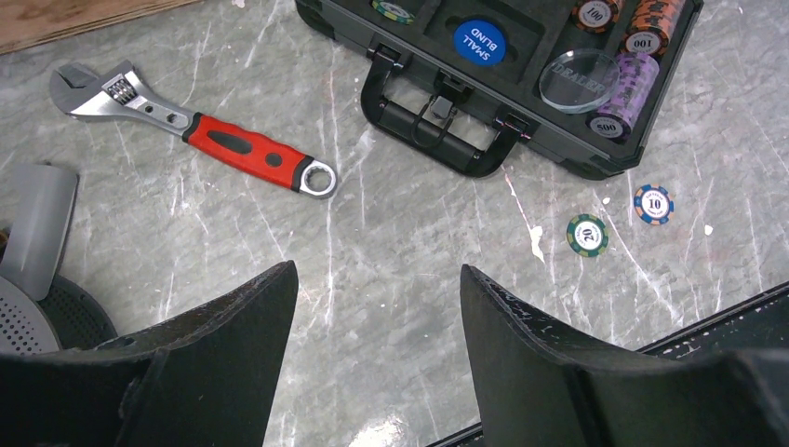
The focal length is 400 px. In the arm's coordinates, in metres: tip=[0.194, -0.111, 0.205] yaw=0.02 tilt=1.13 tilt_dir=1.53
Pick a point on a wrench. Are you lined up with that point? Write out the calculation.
Wrench: pixel (91, 97)
Going straight down, the gripper lands at: (357, 301)
Error right in the image ≈ -0.228 m
Error up in the image ≈ 0.164 m
Image right, in the arm's axes = (cos(yaw), sin(yaw)) = (cos(0.02), sin(0.02)) = (1.000, 0.020)
Image up, in the arm's axes = (-sin(yaw), cos(yaw)) = (-0.020, 1.000)
Move = error right · image right + error up · image up = -0.228 · (1.000, 0.020) + 0.164 · (-0.020, 1.000) = (-0.231, 0.159) m
Target = tip + move = (0.194, -0.111) + (-0.231, 0.159) = (-0.037, 0.048) m
Length of the move = √((-0.231)² + 0.159²) = 0.280 m
Lined up (within 0.02 m)? 0.280 ≥ 0.02, so no
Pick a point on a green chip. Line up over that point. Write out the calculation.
Green chip: pixel (587, 232)
Going straight down, the gripper lands at: (357, 301)
Error right in the image ≈ 0.210 m
Error up in the image ≈ 0.065 m
Image right, in the arm's axes = (cos(yaw), sin(yaw)) = (cos(0.02), sin(0.02)) = (1.000, 0.020)
Image up, in the arm's axes = (-sin(yaw), cos(yaw)) = (-0.020, 1.000)
Move = error right · image right + error up · image up = 0.210 · (1.000, 0.020) + 0.065 · (-0.020, 1.000) = (0.209, 0.069) m
Target = tip + move = (0.194, -0.111) + (0.209, 0.069) = (0.403, -0.042) m
Length of the move = √(0.209² + 0.069²) = 0.220 m
Lined up before the move (within 0.02 m)? 0.220 ≥ 0.02, so no
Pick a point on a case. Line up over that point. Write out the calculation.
Case: pixel (409, 48)
Going straight down, the gripper lands at: (357, 301)
Error right in the image ≈ 0.035 m
Error up in the image ≈ 0.201 m
Image right, in the arm's axes = (cos(yaw), sin(yaw)) = (cos(0.02), sin(0.02)) = (1.000, 0.020)
Image up, in the arm's axes = (-sin(yaw), cos(yaw)) = (-0.020, 1.000)
Move = error right · image right + error up · image up = 0.035 · (1.000, 0.020) + 0.201 · (-0.020, 1.000) = (0.031, 0.202) m
Target = tip + move = (0.194, -0.111) + (0.031, 0.202) = (0.225, 0.091) m
Length of the move = √(0.031² + 0.202²) = 0.204 m
Lined up before the move (within 0.02 m)? 0.204 ≥ 0.02, so no
